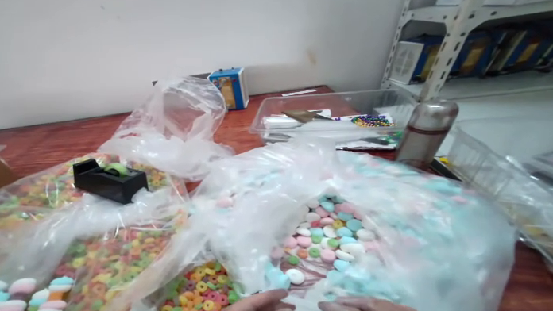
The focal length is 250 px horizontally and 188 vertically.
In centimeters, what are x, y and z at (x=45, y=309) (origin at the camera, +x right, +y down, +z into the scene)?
(-29.0, 26.2, 25.5)

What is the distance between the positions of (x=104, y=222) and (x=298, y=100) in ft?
2.416

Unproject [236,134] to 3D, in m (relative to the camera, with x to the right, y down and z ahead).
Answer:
(-0.132, -0.090, 0.802)

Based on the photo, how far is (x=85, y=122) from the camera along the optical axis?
38.76 inches

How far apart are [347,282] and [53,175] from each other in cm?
59.4

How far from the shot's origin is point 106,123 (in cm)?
97.8

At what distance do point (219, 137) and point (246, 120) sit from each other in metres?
0.147

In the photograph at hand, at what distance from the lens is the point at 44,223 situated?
1.120 ft

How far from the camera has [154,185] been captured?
1.527ft

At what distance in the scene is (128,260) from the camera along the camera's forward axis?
335 millimetres

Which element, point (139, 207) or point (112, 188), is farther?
point (112, 188)

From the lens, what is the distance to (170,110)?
632 mm

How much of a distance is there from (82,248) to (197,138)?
0.398 meters

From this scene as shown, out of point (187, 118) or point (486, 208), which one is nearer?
point (486, 208)

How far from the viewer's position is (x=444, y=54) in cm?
85.3

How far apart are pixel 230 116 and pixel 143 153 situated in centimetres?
54.9

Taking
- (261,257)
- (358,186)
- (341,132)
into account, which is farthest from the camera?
(341,132)

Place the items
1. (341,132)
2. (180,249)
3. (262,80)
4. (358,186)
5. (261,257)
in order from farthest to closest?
(262,80) > (341,132) > (358,186) > (261,257) > (180,249)

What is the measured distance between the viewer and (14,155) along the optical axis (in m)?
0.747

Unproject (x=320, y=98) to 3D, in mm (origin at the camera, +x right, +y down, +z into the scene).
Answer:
(138, -250, 890)

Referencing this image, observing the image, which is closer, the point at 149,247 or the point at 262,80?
the point at 149,247

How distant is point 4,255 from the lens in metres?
0.304

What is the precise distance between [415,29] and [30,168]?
1488 mm
